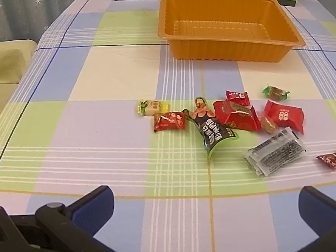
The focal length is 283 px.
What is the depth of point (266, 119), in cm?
39.5
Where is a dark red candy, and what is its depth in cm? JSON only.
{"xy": [335, 159], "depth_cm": 35.7}
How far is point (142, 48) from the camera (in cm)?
54.1
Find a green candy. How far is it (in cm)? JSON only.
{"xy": [275, 92], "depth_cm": 45.4}
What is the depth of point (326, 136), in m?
0.41
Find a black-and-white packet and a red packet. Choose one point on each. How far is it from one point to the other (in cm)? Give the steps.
Black-and-white packet: pixel (275, 152), depth ≈ 35.2 cm
Red packet: pixel (284, 115), depth ≈ 40.2 cm
Gap in the image plane ≈ 5.5 cm
Depth gap = 40.2 - 35.2 = 5.0 cm
Total distance = √(gap in the image plane² + depth gap²) = √(5.5² + 5.0²) = 7.4 cm
